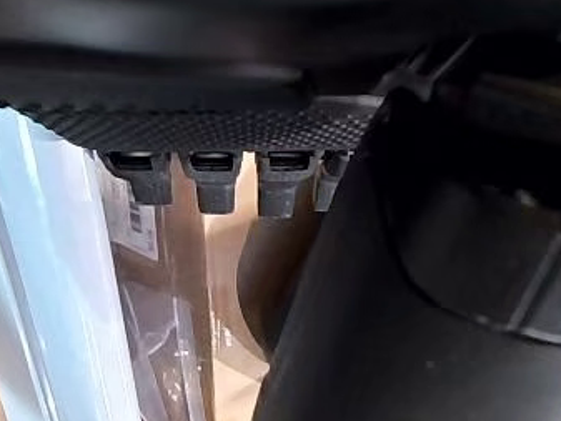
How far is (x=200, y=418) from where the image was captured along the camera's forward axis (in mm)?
369

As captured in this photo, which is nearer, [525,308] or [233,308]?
[525,308]

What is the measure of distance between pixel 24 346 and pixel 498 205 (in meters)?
0.24

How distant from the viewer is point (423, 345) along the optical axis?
0.181 feet

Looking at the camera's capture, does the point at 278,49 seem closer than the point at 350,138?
Yes

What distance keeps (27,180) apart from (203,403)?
0.816 feet

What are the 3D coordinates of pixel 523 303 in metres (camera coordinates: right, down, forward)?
(0.024, 0.009, 0.051)

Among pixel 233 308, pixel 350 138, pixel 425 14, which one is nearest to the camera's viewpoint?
pixel 425 14

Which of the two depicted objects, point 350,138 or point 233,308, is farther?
point 233,308

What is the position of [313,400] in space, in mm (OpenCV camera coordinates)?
(4, 24, 63)

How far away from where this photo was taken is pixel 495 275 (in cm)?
5.0

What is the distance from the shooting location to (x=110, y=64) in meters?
0.06

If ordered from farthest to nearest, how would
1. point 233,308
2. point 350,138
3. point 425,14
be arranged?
point 233,308, point 350,138, point 425,14

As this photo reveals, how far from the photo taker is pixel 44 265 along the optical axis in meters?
0.18

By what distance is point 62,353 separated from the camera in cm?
20.3

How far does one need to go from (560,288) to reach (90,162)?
15.4cm

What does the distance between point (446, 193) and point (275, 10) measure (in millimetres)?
24

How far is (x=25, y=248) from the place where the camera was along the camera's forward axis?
7.37 inches

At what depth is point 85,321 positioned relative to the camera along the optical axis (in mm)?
187

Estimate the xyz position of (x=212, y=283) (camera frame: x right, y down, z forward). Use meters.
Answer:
(-0.045, 0.048, 0.322)

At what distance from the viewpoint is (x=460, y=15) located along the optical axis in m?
0.05

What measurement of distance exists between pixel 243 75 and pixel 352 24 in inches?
0.58
